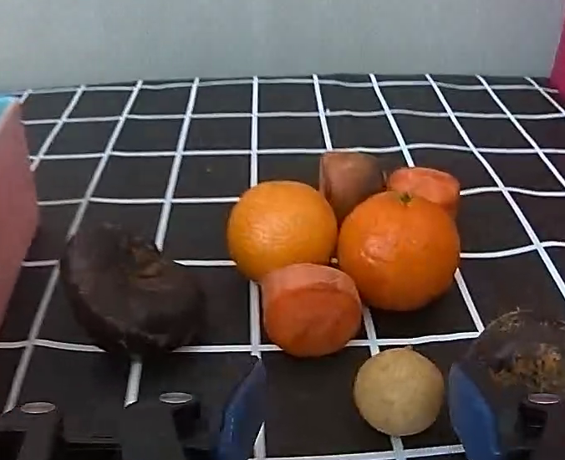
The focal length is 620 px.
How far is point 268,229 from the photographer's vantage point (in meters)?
0.211

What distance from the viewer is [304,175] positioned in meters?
0.300

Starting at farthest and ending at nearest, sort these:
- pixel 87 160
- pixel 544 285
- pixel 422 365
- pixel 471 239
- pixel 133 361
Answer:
1. pixel 87 160
2. pixel 471 239
3. pixel 544 285
4. pixel 133 361
5. pixel 422 365

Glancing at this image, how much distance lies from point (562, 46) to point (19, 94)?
1.246ft

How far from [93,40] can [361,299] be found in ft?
1.025

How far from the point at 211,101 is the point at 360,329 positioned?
0.211m

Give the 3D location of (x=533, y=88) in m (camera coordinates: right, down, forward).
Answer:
(0.173, -0.099, 0.403)

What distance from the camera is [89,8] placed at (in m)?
0.412

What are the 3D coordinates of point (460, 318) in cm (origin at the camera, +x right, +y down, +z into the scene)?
(6.3, 3.2, 21.4)

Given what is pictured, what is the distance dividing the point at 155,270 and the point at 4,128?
0.082 metres

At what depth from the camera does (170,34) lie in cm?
42.5

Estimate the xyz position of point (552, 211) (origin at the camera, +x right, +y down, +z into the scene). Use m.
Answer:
(0.125, -0.009, 0.271)

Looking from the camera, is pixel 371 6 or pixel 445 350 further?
pixel 371 6

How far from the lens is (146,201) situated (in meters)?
0.281

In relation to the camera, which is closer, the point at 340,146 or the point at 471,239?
the point at 471,239

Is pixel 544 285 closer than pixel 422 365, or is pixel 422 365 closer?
pixel 422 365

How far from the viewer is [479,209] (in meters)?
0.272

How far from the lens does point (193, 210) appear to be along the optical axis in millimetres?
274

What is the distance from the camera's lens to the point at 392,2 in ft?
1.381

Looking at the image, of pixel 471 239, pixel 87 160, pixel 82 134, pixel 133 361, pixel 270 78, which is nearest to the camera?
pixel 133 361

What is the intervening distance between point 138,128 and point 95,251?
0.168 meters

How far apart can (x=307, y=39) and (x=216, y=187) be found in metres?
0.189

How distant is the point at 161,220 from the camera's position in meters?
0.267
